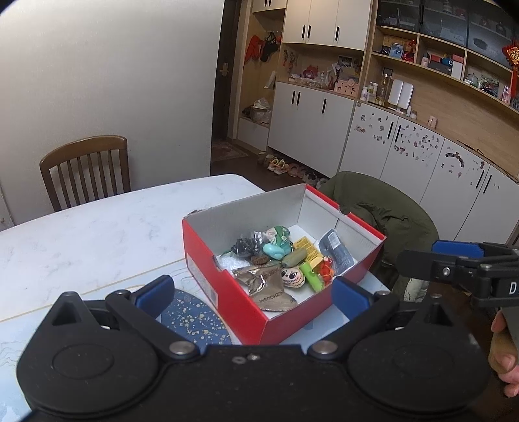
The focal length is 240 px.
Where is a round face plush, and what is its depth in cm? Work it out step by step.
Position in the image: (292, 277)
Opposite edges: (292, 267), (294, 287)
Size in the image = sqrt((294 - 292)**2 + (287 - 267)**2) = 20 px
Physical size ~ 3.4 cm
Depth = focal length * physical size / size in the image = 240 * 3.4 / 20 = 40.8 cm
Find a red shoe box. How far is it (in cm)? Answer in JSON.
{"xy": [300, 208], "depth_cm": 53.9}
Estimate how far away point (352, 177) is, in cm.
83.5
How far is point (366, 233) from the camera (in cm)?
41.2
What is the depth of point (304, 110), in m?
2.20
